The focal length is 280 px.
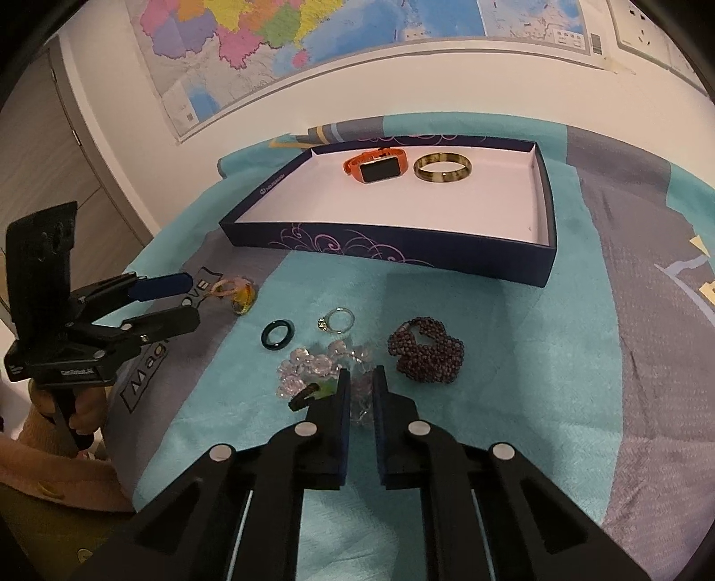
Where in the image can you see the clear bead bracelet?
(309,368)

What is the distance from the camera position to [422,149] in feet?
0.898

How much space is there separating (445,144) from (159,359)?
36.7cm

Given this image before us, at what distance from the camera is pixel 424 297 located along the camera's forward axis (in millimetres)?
162

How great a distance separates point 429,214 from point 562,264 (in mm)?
113

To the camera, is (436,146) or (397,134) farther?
(397,134)

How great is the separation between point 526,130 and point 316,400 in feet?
1.196

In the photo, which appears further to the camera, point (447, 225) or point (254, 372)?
point (447, 225)

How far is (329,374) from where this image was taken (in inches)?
5.43

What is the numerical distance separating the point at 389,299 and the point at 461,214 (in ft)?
0.330

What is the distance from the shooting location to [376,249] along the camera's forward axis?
18.4 cm

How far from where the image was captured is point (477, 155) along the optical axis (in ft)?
0.808

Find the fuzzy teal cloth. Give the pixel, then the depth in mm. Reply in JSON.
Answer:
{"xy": [491, 402], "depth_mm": 112}

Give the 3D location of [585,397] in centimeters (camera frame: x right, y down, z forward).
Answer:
(11.0, 4.3, 9.4)

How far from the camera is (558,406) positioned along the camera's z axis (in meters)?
0.098

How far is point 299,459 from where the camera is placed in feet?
0.216

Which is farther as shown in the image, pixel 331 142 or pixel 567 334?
pixel 331 142

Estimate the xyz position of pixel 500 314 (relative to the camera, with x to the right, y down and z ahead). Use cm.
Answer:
(7.9, 0.3, 13.9)

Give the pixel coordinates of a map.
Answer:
(312, 40)

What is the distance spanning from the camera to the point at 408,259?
0.179 metres

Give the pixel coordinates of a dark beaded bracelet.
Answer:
(426, 355)
